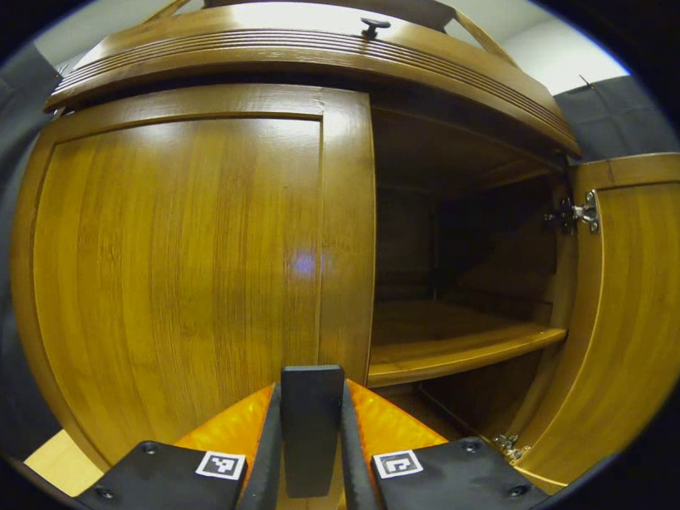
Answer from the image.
### The spot at pixel (344, 344) is less than 9 cm from camera, true?
[A] No
[B] Yes
[A]

### Work out which of the spot at pixel (228, 86) and the spot at pixel (478, 350) is closer to the camera.
[A] the spot at pixel (478, 350)
[B] the spot at pixel (228, 86)
[B]

### Now determine: the spot at pixel (88, 273) or the spot at pixel (409, 350), which is farther from the camera?
[A] the spot at pixel (409, 350)
[B] the spot at pixel (88, 273)
[A]

### What's the depth of the spot at pixel (341, 315) in this frame?
[A] 28.8 cm
[B] 15.4 cm
[B]

### How far into the scene is the spot at pixel (395, 128), counting from the camera?
[A] 11.5 cm
[B] 21.6 cm
[C] 6.2 cm
[B]

